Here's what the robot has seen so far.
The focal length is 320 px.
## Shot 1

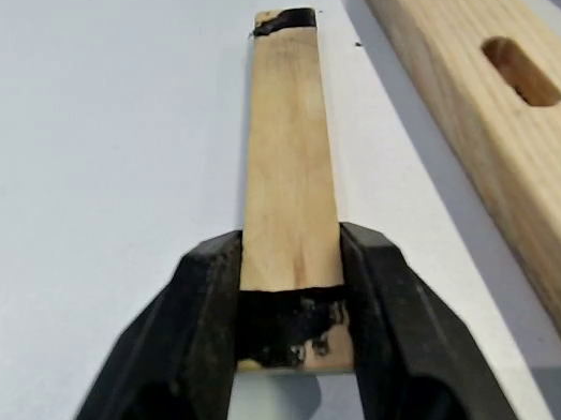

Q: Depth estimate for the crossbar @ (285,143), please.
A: 11.4 centimeters
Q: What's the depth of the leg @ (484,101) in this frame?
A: 10.6 centimeters
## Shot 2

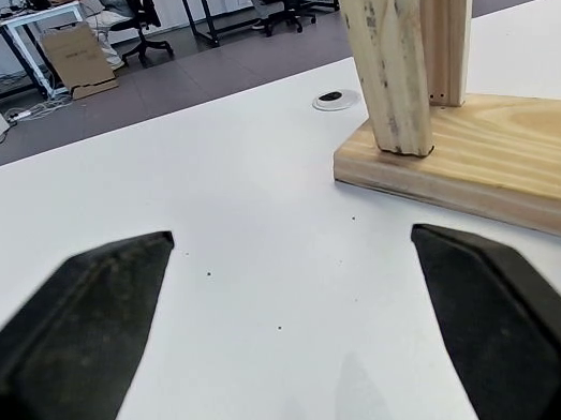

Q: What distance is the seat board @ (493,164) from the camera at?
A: 21.9 centimeters
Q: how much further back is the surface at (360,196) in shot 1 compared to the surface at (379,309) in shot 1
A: 5.5 centimeters
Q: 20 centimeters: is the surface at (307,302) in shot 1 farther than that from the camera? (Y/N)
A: N
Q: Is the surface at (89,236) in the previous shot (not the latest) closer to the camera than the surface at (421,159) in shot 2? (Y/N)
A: Y
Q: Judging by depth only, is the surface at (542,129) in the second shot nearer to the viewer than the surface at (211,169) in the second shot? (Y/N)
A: Y
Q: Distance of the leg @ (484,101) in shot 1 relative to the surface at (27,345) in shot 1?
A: 16.3 centimeters
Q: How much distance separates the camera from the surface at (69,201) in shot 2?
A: 31.8 centimeters
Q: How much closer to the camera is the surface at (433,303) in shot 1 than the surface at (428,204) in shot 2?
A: 17.8 centimeters
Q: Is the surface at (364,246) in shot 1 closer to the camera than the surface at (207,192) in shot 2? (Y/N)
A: Y
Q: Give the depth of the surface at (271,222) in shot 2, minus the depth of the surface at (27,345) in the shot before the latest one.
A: 15.2 centimeters
